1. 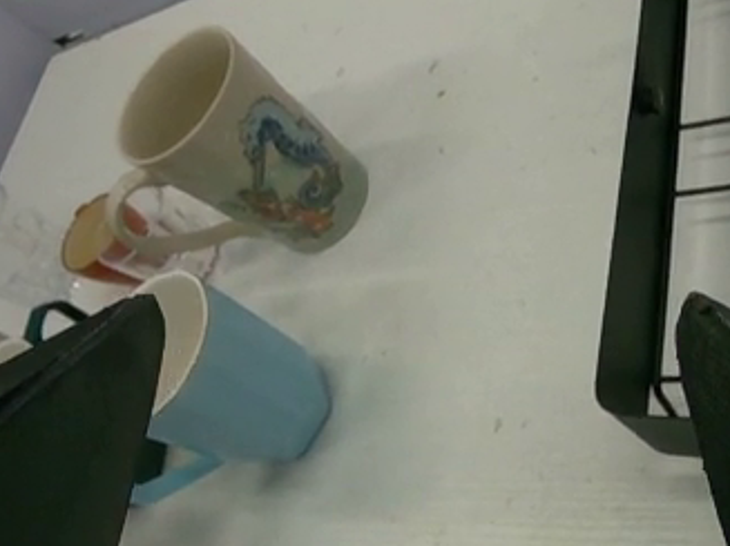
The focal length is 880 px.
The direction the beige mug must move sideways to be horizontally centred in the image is right.
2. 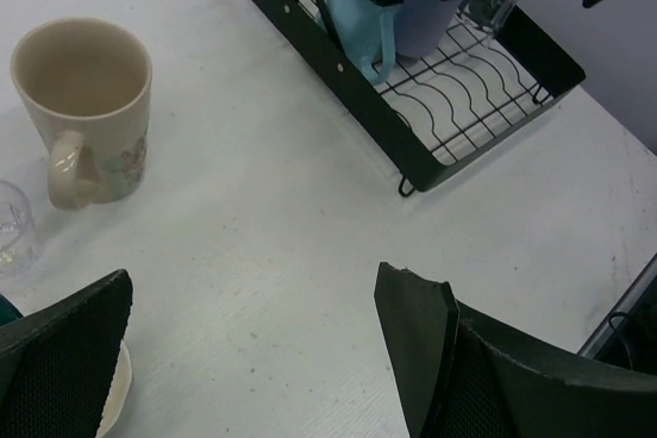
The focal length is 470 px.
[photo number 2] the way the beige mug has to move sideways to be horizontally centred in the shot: right.
